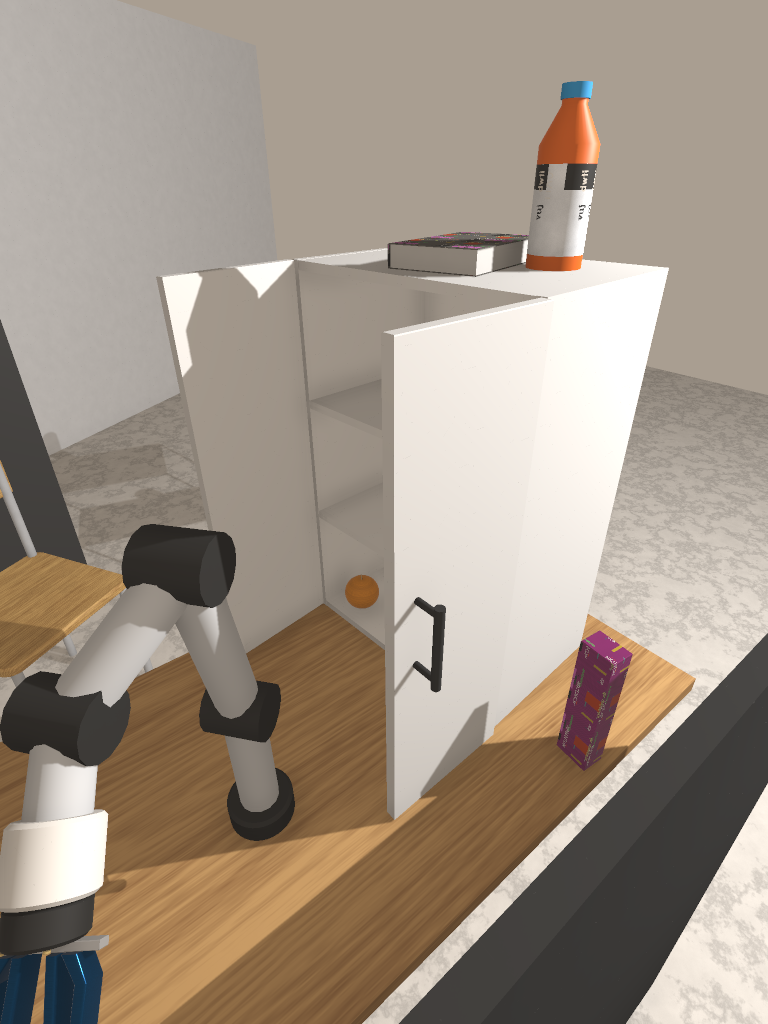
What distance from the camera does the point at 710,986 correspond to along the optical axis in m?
1.24

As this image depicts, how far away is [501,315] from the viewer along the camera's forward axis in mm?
451

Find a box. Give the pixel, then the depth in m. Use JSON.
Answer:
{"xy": [593, 698], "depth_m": 0.688}

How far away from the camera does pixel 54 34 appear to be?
125.25 inches

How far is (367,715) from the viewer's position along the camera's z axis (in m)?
0.83

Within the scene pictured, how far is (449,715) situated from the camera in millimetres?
676

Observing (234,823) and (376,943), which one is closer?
(376,943)

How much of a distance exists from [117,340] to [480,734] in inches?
161.36

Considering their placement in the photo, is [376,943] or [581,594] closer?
[376,943]

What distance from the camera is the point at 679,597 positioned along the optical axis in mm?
2364

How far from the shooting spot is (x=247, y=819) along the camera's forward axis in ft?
2.16

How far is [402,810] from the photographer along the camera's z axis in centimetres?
69.4

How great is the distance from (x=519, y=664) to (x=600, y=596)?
1.76 m

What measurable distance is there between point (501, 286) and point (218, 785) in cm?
69.6

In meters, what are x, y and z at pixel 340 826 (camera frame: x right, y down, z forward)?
(-0.054, 0.387, 0.686)

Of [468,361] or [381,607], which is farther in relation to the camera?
[381,607]

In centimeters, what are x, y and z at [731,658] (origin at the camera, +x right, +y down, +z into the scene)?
(128.7, 54.3, 206.5)

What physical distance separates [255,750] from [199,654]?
17.7 centimetres
